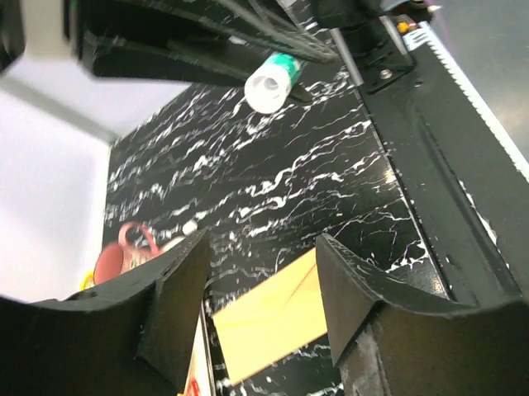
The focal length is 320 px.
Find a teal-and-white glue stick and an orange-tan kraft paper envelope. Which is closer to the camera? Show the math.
Teal-and-white glue stick: pixel (267, 88), depth ≈ 15.0 cm
Orange-tan kraft paper envelope: pixel (278, 317), depth ≈ 47.2 cm
Compare the depths: 15.0 < 47.2
Answer: teal-and-white glue stick
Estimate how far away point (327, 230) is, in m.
0.475
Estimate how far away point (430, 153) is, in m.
0.425
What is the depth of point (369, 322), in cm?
7.2
